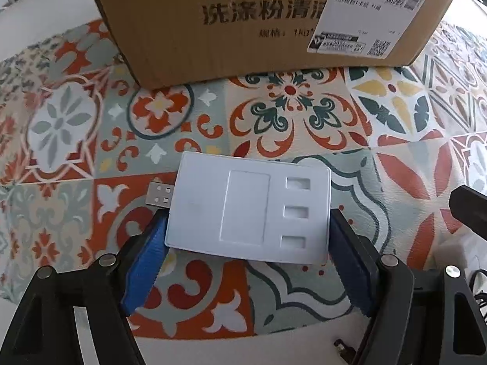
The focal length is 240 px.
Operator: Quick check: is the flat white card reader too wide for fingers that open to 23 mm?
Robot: Yes.
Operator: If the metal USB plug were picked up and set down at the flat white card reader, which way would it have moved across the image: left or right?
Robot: Right.
